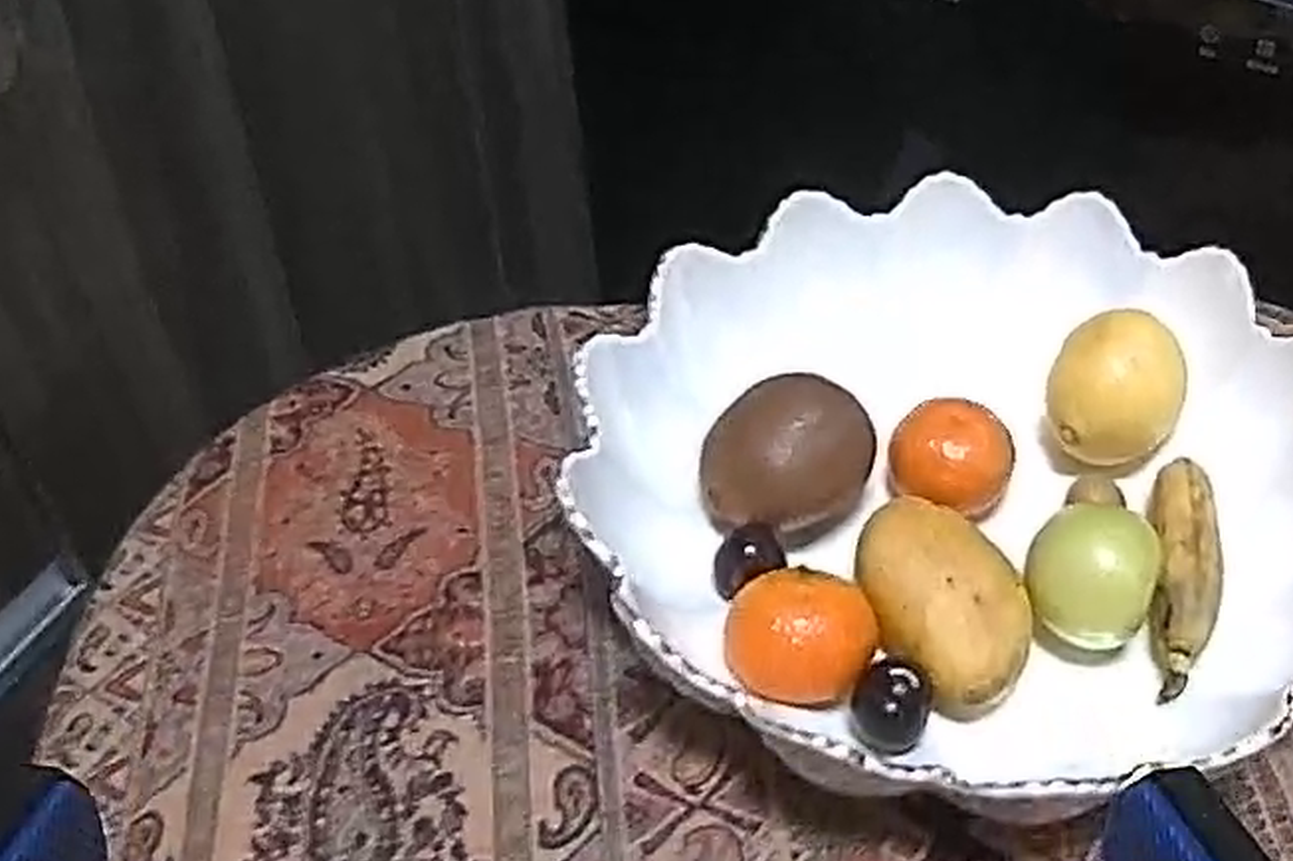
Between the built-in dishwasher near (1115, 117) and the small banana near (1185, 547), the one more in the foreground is the small banana.
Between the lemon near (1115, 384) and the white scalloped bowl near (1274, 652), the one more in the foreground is the white scalloped bowl.
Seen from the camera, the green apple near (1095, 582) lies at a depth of 36.4 centimetres.
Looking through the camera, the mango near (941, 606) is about 37.0 centimetres away.
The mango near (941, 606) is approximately 4.9 centimetres in width.
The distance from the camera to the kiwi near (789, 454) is 41.1 centimetres.
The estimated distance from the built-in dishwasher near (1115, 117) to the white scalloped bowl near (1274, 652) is 31.2 centimetres.
